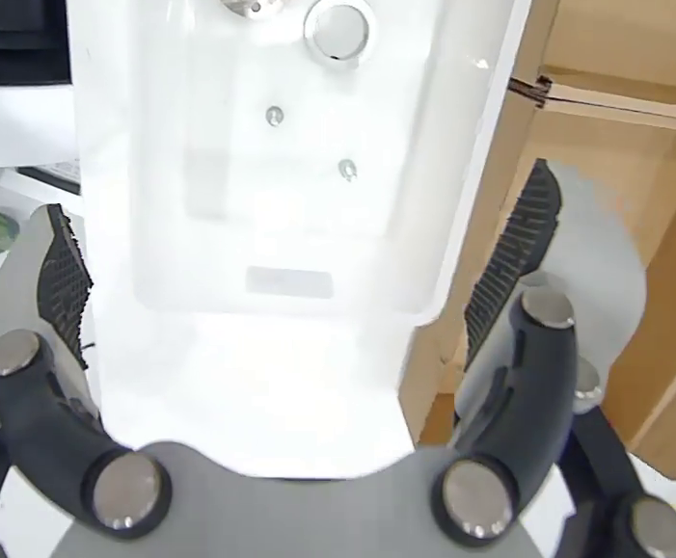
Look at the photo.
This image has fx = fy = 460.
How far does the nut @ (348,170) lie from the point of view of this shot?
A: 14 inches
B: 56 inches
C: 28 inches
D: 7 inches
A
the depth at the spot at (581,70)?
A: 24 inches
B: 7 inches
C: 13 inches
C
I want to know how far the spot at (320,37) is from the camera.
A: 20 inches
B: 11 inches
B
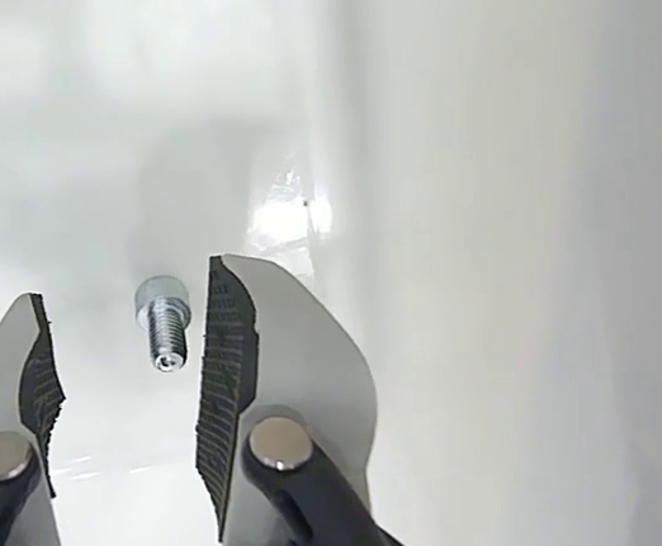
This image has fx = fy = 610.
How far does the spot at (119,22) lie from the point of view of this shot?
A: 2 inches
B: 4 inches
B
the depth at the spot at (506,71)?
A: 23 inches
B: 10 inches
C: 5 inches
D: 2 inches
C
I want to know how far the spot at (36,198) is from the camera.
A: 2 inches
B: 3 inches
C: 4 inches
C
